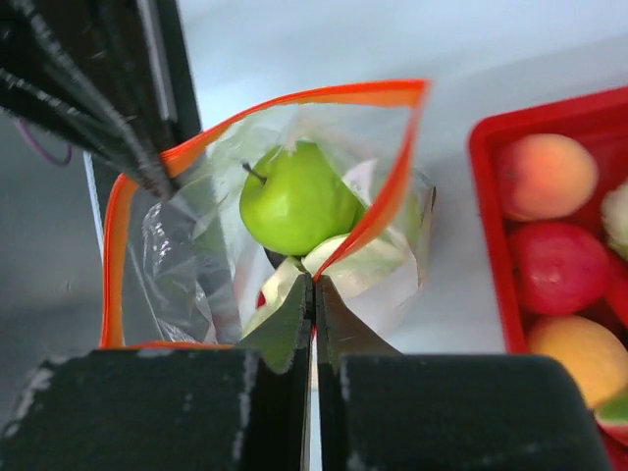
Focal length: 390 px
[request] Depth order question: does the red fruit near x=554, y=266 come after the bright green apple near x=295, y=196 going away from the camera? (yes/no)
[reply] yes
